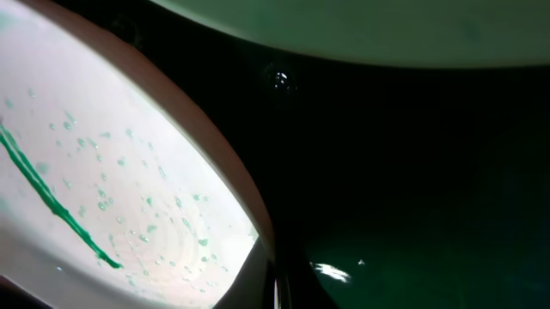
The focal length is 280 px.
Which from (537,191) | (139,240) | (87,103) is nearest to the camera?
(537,191)

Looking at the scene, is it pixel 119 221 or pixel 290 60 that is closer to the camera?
pixel 290 60

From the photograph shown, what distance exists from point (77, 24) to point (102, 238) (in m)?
0.10

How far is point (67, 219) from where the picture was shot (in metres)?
0.14

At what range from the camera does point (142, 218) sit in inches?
4.64

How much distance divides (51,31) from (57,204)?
9.0 cm

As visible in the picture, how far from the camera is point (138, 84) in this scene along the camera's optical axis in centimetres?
8.1

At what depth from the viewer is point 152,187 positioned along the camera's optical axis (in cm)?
10.5

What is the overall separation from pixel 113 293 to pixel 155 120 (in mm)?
131

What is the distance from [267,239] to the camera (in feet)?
0.29

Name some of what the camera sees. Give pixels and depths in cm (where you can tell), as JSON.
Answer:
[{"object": "round tray", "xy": [404, 30]}, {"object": "white plate", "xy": [102, 189], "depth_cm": 11.6}, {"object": "teal plate", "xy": [388, 21]}]

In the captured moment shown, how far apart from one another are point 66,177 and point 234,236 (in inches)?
3.08

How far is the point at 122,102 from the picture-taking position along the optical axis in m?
0.09

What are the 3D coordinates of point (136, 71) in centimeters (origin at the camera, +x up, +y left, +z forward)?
(2.4, 3.9, 8.0)

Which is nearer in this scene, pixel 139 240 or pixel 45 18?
pixel 45 18

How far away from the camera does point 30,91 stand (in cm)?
9.8

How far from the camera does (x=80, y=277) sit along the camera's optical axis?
6.32 inches

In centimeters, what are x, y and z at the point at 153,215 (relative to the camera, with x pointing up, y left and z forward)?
(-2.6, 4.9, 11.4)
